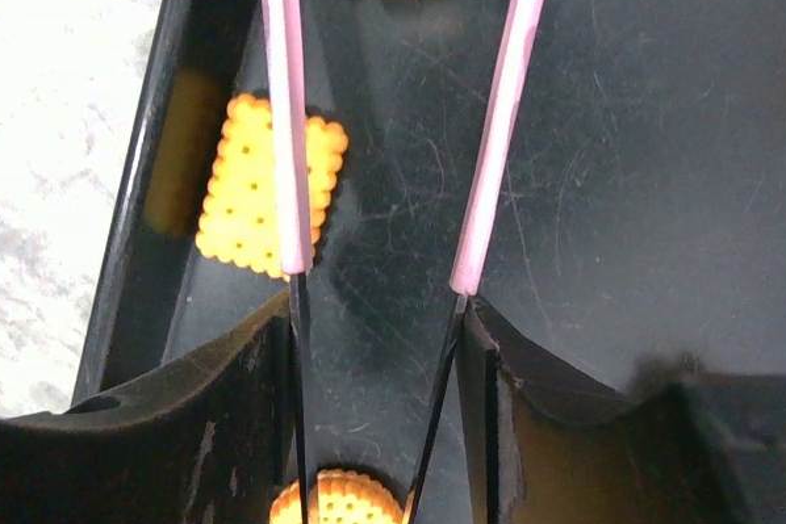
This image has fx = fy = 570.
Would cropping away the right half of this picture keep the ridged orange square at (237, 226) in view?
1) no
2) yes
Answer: 2
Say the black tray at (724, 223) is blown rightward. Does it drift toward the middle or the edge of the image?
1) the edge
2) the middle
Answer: 1
